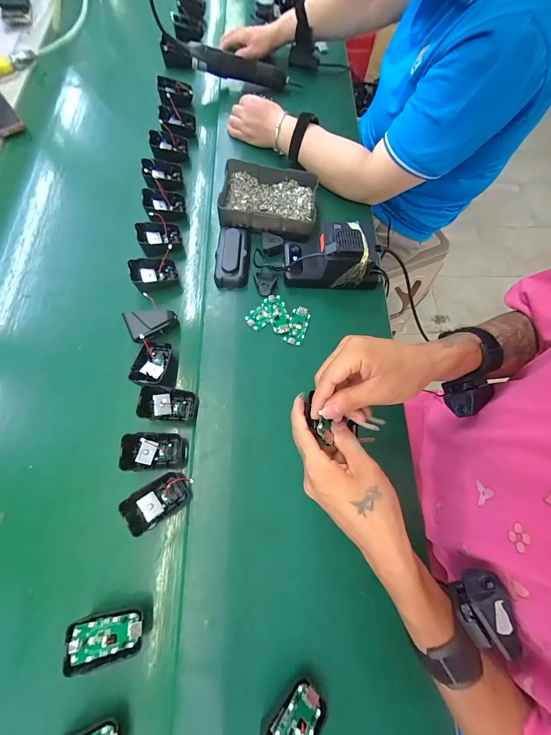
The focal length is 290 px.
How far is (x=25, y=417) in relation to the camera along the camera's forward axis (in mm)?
420

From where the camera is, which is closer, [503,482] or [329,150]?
[503,482]

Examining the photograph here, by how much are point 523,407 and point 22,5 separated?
124.0cm

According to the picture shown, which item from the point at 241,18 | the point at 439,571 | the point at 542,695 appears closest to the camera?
the point at 542,695

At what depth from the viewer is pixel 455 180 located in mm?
561

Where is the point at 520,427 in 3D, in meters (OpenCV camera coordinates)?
(0.213, 0.052, 0.256)

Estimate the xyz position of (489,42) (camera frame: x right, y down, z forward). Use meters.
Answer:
(0.265, -0.403, 0.365)

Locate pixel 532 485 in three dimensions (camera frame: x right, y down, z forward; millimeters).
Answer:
(206, 95, 235)

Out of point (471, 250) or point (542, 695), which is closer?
point (542, 695)

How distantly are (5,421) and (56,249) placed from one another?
0.932 ft

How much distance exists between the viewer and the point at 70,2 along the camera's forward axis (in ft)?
2.437

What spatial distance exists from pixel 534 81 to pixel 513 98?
0.025 meters

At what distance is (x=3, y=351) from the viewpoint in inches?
16.72

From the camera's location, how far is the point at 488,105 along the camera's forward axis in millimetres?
393

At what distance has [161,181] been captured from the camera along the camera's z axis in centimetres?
51.0

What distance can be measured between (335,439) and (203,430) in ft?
0.602

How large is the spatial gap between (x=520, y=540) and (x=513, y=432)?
86 millimetres

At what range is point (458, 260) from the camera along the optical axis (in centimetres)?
154.7

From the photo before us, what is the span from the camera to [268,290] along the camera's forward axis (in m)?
0.465

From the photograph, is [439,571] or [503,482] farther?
[439,571]

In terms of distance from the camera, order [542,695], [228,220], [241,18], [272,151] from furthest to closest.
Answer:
[241,18] > [272,151] > [228,220] > [542,695]

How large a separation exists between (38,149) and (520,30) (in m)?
0.781

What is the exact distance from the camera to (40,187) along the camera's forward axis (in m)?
0.529
